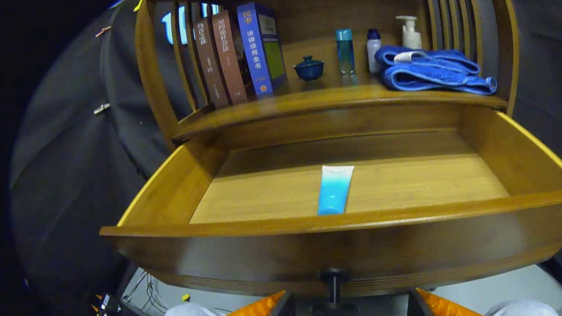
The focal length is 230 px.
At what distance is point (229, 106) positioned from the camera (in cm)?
47.0

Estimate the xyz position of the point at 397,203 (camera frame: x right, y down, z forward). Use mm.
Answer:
(134, 59, 244)

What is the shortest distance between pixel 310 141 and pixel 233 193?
185 millimetres

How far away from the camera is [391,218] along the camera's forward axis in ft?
0.331

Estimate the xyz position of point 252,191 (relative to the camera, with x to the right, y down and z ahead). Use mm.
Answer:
(-44, 56, 349)

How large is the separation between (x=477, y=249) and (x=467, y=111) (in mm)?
323

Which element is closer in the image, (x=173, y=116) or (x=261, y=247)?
(x=261, y=247)

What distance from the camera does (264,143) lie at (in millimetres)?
470

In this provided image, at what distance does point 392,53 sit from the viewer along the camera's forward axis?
1.019 feet

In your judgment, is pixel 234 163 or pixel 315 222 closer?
pixel 315 222

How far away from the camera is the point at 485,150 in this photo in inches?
9.81

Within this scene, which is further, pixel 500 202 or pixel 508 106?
pixel 508 106

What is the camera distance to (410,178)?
0.276 meters

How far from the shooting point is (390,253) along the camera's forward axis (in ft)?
0.368

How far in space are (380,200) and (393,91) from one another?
186 mm

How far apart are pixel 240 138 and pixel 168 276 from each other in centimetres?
32.9

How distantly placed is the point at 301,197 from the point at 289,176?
0.062 meters

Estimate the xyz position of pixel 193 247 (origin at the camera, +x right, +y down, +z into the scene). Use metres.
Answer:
(-0.067, 0.066, 0.148)

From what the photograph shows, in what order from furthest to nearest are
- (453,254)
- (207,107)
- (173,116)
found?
(207,107) → (173,116) → (453,254)

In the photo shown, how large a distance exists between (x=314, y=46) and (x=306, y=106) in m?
0.380

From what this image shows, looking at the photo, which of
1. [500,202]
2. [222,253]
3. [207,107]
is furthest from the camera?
[207,107]

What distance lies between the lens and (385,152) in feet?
1.139

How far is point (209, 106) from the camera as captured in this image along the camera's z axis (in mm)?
491
